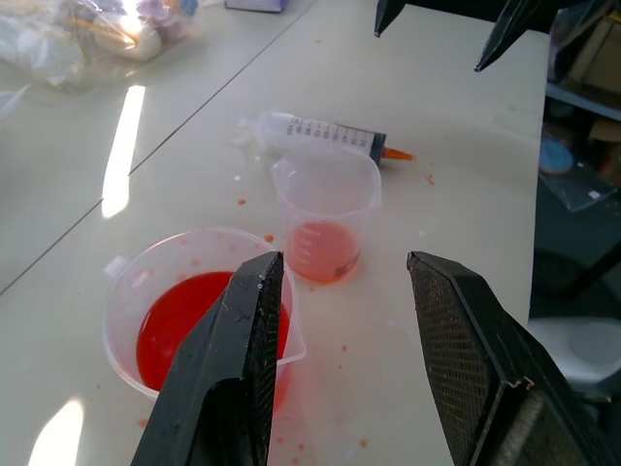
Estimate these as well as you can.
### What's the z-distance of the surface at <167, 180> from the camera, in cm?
Somewhere near 38.2 cm.

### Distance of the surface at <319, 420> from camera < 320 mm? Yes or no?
yes

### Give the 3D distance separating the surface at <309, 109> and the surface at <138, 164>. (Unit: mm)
The distance is about 203 mm.

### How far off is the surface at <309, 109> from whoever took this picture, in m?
0.459 m or so.

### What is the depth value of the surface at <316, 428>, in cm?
Approximately 24.7 cm.

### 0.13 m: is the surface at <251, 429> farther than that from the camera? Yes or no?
no

